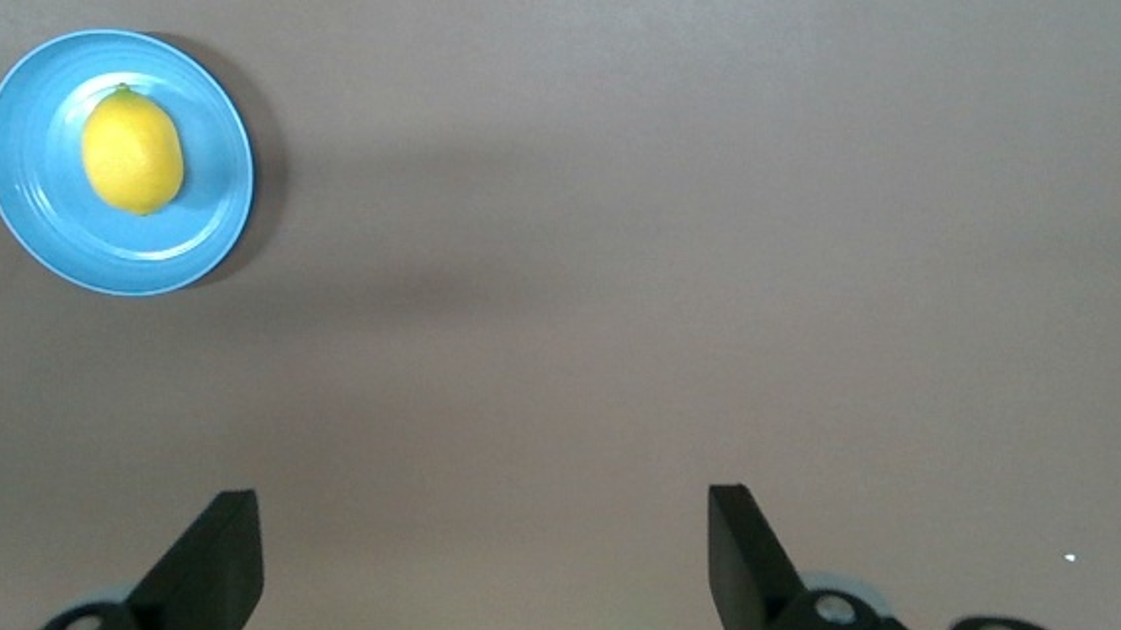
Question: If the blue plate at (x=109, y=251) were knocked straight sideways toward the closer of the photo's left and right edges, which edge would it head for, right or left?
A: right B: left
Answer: B: left

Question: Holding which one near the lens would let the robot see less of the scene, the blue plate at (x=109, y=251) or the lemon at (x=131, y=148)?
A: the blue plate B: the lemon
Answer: A: the blue plate

